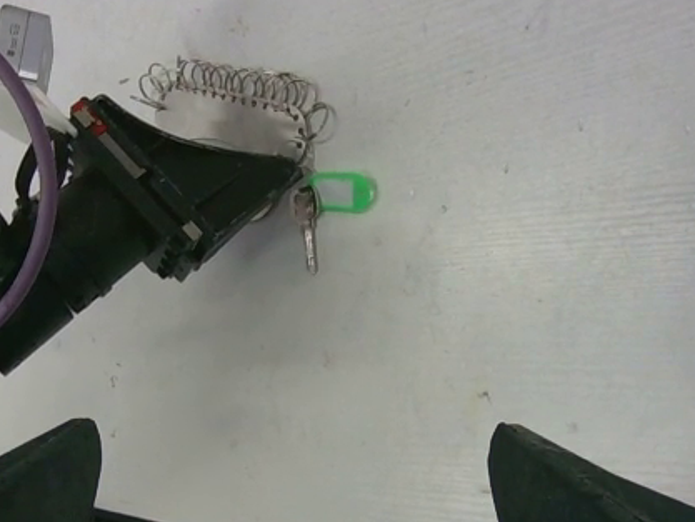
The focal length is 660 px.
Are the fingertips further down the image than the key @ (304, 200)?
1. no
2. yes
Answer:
2. yes
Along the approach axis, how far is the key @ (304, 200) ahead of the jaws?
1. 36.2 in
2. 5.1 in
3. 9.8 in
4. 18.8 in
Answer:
3. 9.8 in
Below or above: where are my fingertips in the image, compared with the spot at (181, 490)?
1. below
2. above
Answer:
2. above
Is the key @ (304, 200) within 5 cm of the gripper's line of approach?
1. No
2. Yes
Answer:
1. No
